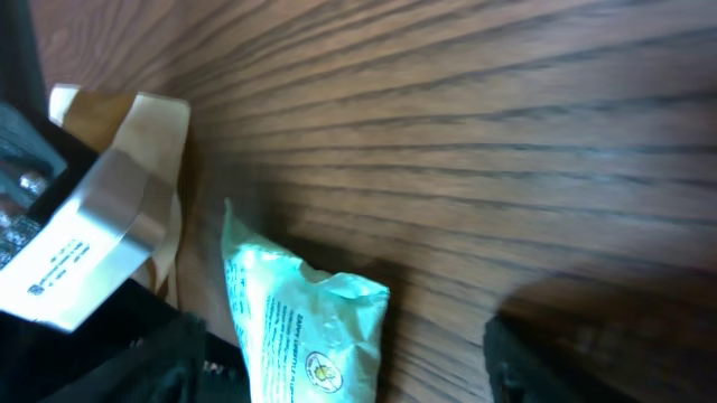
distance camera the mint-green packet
10.6 cm
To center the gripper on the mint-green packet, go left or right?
left
